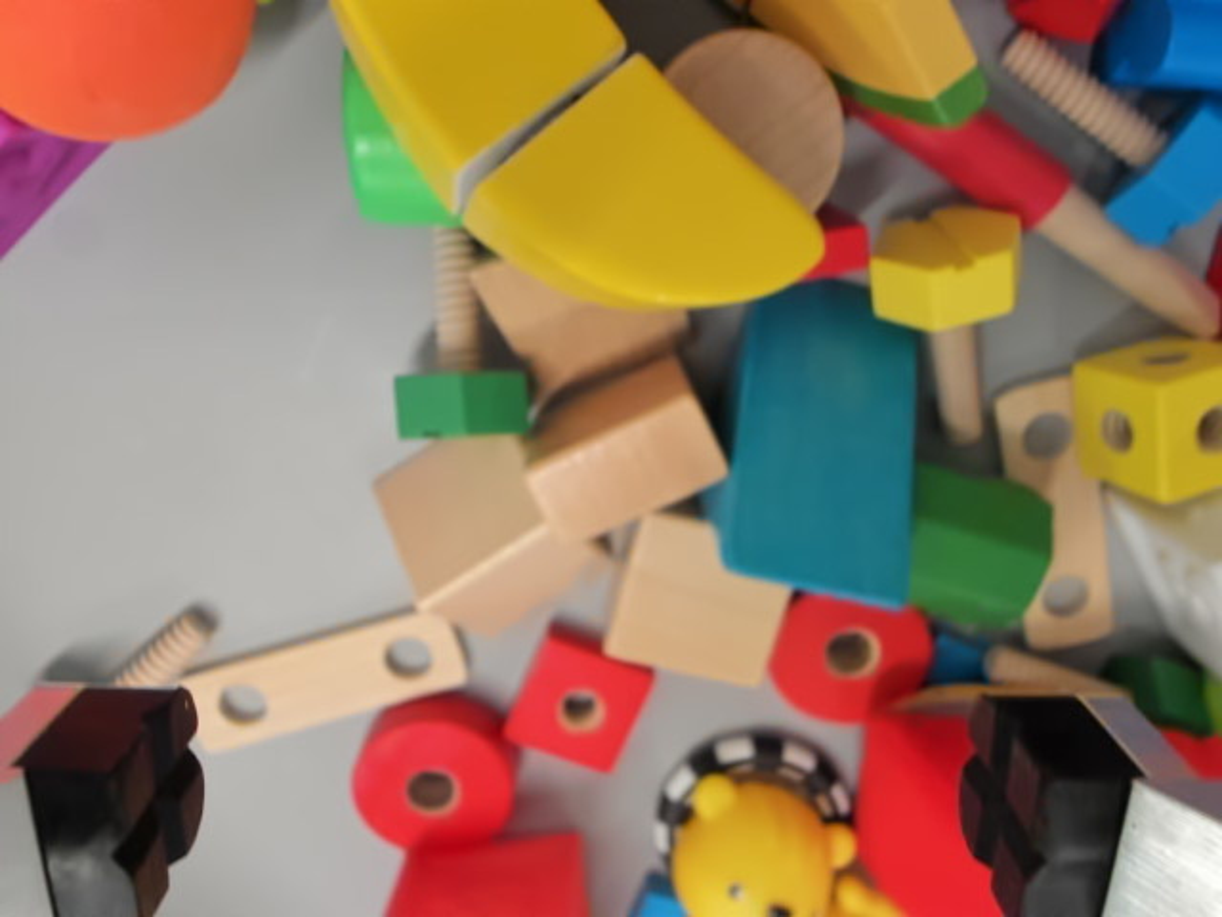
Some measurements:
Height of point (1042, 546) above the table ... 3.7 centimetres.
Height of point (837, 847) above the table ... 1.5 centimetres.
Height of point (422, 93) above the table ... 7.7 centimetres.
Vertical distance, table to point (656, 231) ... 7.4 centimetres.
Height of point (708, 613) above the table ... 2.0 centimetres.
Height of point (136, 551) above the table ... 0.0 centimetres.
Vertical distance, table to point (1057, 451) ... 0.0 centimetres.
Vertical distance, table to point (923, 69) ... 5.8 centimetres.
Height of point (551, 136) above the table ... 7.6 centimetres.
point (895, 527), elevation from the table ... 4.6 centimetres.
